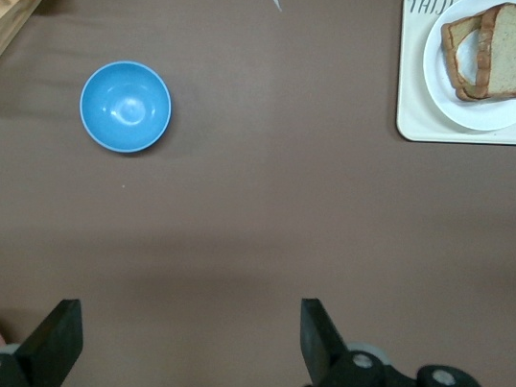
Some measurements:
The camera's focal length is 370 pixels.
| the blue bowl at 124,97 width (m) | 0.133 |
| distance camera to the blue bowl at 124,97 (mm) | 586 |
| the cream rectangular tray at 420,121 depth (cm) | 63.2 |
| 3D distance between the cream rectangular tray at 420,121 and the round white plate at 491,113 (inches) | 5.1 |
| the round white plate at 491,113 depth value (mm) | 638 |
